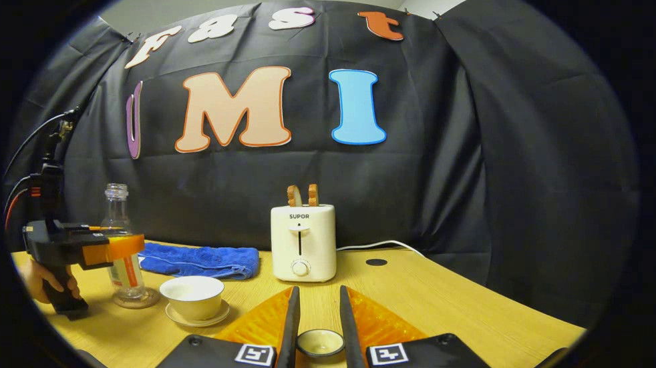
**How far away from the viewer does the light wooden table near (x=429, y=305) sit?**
~25.0 centimetres.

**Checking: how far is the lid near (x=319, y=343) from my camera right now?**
~8.4 centimetres.

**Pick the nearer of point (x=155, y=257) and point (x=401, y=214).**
Point (x=155, y=257).

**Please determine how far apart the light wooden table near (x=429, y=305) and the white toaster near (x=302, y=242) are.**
~25.2 centimetres.

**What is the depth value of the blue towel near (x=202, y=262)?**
~38.5 centimetres.

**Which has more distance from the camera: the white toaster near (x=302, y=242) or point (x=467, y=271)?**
Point (x=467, y=271).

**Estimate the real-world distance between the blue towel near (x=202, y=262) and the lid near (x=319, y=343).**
~42.2 centimetres.

